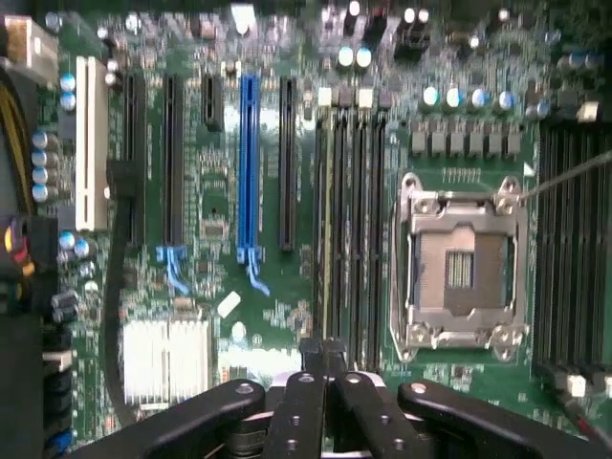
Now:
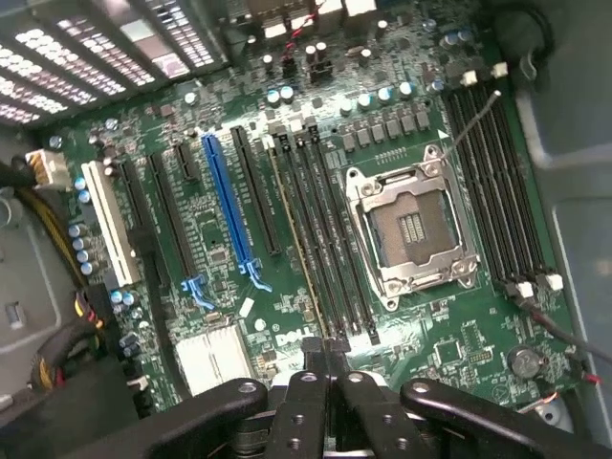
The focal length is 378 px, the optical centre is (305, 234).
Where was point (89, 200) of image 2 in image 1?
[73, 108]
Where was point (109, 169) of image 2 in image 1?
[111, 77]
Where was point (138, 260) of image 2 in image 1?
[111, 204]
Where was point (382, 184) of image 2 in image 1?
[442, 205]
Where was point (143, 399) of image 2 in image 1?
[59, 382]
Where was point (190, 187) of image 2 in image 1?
[207, 134]
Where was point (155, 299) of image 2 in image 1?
[116, 259]
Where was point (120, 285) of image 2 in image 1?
[78, 227]
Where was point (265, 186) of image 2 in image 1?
[299, 163]
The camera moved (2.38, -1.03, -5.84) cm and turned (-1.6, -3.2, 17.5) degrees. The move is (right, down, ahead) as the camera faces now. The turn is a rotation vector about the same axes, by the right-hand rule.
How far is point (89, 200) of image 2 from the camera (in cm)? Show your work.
Match in image 1: (73, 108)
Lens distortion: small
With the camera's turn undone = (73, 108) rotated by (1.6, 3.2, -17.5) degrees = (72, 172)
Disparity in y = 172 - 200 = -28 px
Pixels from centre = 172 - 234 = -62 px
Depth = (focal length * move down - pixels from centre * move ahead) / disparity = (378 * (-1.03) - (-62) * (-5.84)) / (-28) = (-389.34 - 362.08) / (-28) = -751.42 / (-28) = 26.8 cm
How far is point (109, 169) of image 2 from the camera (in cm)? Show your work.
Match in image 1: (111, 77)
Lens distortion: small
With the camera's turn undone = (111, 77) rotated by (1.6, 3.2, -17.5) degrees = (96, 131)
Disparity in y = 131 - 169 = -38 px
Pixels from centre = 131 - 234 = -103 px
Depth = (focal length * move down - pixels from centre * move ahead) / disparity = (378 * (-1.03) - (-103) * (-5.84)) / (-38) = (-389.34 - 601.52) / (-38) = -990.86 / (-38) = 26.1 cm
